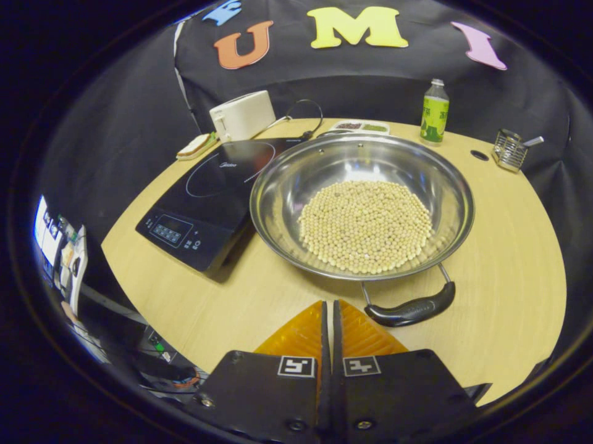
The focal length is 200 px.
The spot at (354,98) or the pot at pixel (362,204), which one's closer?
pot at pixel (362,204)
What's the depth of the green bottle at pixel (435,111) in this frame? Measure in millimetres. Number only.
307
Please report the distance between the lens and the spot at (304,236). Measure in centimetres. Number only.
26.8
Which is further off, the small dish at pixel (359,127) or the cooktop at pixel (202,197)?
small dish
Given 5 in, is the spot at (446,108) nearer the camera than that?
no
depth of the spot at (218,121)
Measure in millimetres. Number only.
507
